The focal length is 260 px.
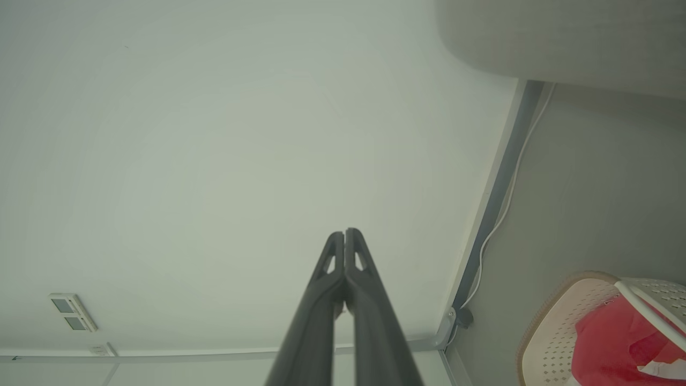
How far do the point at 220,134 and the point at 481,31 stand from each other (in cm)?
53.8

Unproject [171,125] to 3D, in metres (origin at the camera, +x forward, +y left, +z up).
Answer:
(0.578, 0.382, 0.196)

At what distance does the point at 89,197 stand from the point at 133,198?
106 millimetres

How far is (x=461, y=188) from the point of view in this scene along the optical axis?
745 mm

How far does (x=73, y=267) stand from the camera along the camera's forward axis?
72.8 cm

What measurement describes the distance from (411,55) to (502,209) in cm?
50.2

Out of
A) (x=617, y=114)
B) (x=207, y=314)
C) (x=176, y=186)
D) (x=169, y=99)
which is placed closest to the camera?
(x=617, y=114)

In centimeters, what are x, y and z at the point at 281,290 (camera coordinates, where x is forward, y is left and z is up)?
(86.6, 20.3, -25.7)

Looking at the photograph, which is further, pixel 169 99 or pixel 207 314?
pixel 207 314

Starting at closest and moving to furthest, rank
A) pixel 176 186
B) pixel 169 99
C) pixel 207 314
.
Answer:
pixel 169 99
pixel 176 186
pixel 207 314

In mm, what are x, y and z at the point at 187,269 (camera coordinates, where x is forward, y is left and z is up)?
(779, 463, -169)

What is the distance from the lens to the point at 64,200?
2.063 ft

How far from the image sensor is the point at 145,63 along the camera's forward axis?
0.512 metres

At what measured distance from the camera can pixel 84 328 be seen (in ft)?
2.808

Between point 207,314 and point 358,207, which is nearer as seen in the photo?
point 358,207

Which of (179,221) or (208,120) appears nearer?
(208,120)

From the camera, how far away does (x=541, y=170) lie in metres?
0.626

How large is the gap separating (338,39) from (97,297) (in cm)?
101.5

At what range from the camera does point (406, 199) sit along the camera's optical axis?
2.443 ft

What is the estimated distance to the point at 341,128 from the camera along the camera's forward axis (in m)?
0.628

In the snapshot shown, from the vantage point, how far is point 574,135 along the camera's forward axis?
0.534 metres

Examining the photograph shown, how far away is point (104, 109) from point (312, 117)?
1.457 ft

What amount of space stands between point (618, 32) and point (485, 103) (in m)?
0.538
